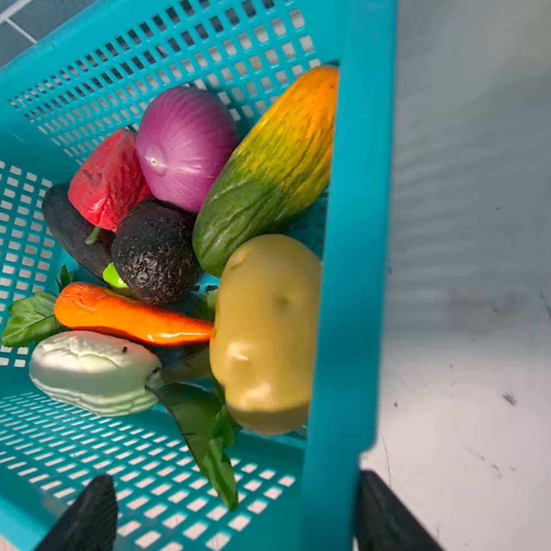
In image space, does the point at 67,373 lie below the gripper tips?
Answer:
No.
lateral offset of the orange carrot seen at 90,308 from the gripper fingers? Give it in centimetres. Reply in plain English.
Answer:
About 9.6cm to the left.
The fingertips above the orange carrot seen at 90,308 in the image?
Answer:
No.
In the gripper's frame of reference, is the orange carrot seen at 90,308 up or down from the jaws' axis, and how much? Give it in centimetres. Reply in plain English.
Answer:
The gripper should go 5.4cm down.
